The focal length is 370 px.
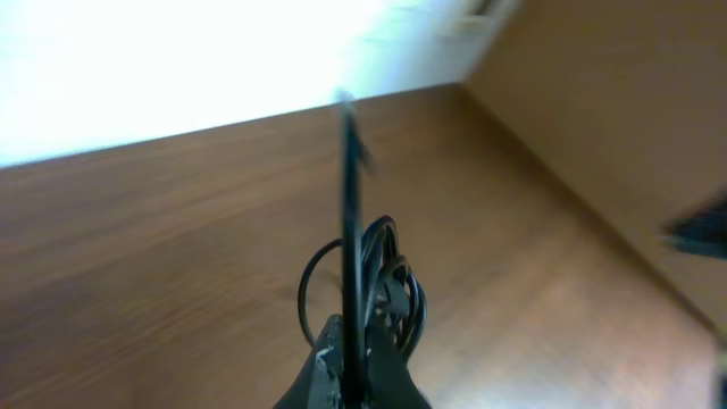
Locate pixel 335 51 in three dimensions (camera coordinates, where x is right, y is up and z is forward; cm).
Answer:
(-4.6, 24.3, 58.3)

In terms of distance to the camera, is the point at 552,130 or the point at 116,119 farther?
the point at 552,130

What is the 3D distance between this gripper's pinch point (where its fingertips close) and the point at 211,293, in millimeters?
342

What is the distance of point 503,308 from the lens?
55.1 centimetres

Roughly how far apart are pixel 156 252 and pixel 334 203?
0.237m

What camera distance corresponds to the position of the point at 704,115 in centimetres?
68.1

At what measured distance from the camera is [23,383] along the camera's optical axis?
0.290 meters

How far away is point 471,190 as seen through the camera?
703mm

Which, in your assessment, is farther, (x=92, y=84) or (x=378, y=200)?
(x=378, y=200)

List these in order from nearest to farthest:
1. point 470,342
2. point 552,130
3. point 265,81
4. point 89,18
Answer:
point 89,18 < point 470,342 < point 265,81 < point 552,130

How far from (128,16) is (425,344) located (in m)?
0.479

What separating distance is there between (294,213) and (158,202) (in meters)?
0.164

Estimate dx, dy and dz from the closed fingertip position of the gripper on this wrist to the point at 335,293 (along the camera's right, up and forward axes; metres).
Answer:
(-0.034, -0.075, 0.357)

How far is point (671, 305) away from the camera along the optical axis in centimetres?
75.1

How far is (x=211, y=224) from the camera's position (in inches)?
17.30

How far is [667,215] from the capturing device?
2.512 ft

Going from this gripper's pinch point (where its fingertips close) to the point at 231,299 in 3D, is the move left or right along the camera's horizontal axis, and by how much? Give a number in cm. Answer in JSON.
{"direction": "left", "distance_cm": 14.2}

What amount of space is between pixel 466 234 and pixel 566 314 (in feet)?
0.678

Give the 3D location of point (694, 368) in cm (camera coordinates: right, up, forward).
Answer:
(58.9, -29.2, 65.2)

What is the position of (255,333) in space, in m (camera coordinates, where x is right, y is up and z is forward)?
(-0.114, -0.134, 0.384)

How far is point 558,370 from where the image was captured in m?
0.520

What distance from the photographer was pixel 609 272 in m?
0.727

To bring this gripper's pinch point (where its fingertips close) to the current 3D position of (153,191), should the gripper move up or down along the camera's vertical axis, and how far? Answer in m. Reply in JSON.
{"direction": "up", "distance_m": 0.050}

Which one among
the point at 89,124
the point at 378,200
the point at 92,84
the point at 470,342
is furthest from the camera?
the point at 378,200

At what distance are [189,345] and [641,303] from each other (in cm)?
79.1

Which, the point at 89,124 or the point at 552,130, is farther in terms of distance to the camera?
the point at 552,130

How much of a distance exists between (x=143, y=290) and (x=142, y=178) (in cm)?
14.5
